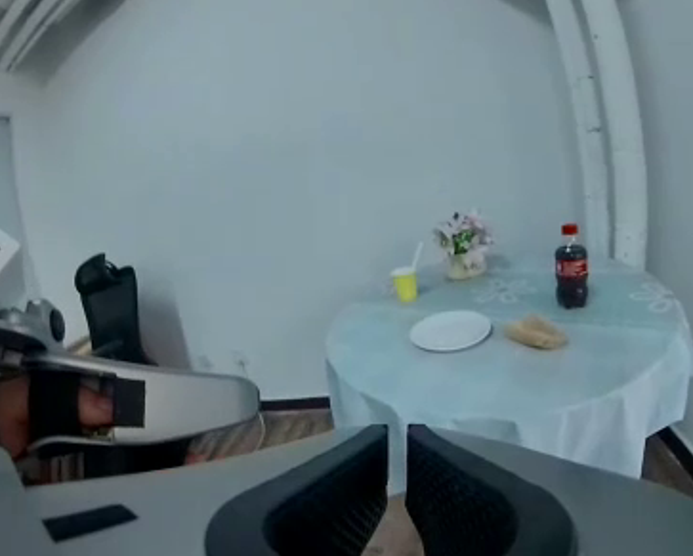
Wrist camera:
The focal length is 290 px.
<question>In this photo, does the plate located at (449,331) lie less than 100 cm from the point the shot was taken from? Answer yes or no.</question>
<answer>yes</answer>
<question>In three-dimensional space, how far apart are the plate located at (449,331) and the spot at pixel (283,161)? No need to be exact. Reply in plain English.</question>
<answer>Looks like 103 cm.</answer>
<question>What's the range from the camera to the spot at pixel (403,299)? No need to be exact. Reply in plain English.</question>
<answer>Close to 74 cm.</answer>
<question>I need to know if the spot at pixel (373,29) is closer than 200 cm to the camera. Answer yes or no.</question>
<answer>yes</answer>
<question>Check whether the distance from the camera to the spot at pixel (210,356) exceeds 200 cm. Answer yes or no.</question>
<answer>no</answer>
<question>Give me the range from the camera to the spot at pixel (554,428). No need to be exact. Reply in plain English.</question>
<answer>About 26 cm.</answer>
